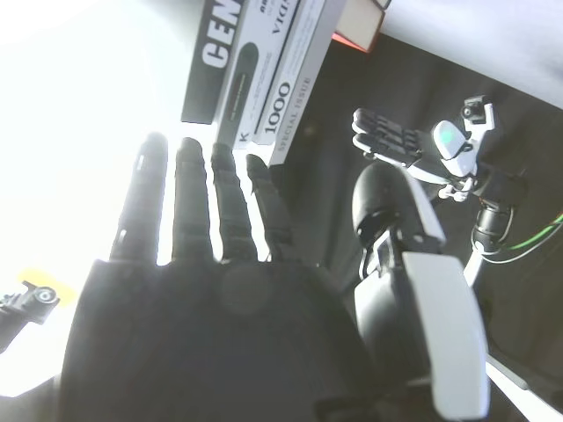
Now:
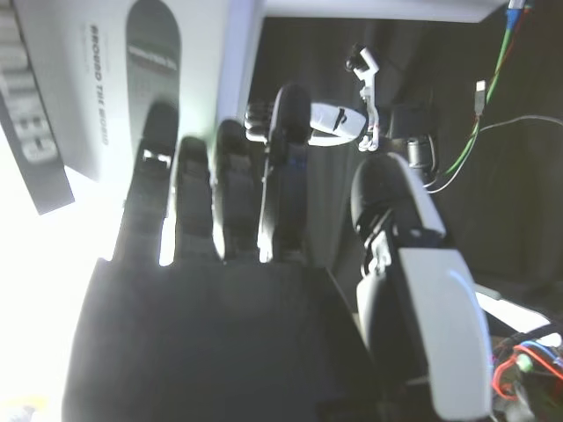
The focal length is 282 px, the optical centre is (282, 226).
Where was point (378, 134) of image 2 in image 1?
[469, 189]
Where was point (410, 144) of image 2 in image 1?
[488, 209]
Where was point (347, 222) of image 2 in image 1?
hidden
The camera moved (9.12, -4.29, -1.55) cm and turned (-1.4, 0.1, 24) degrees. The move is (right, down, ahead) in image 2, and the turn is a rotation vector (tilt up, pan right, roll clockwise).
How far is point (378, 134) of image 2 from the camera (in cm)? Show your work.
Match in image 1: (469, 189)
Lens distortion: small
Without the rotation = (469, 189) rotated by (1.4, -0.1, -24) degrees = (437, 109)
Disparity in x = 437 − 378 = 59 px
Pixels from centre = 437 − 282 = 155 px
Depth = (focal length × move right − pixels from centre × move ahead) ÷ disparity = (282 × 9.12 − 155 × (-1.55)) ÷ 59 = (2571.84 − (-240.25)) ÷ 59 = 2812.09 ÷ 59 = 47.7 cm
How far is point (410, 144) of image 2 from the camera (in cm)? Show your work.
Match in image 1: (488, 209)
Lens distortion: too large to triangulate
Depth ≈ 50.3 cm
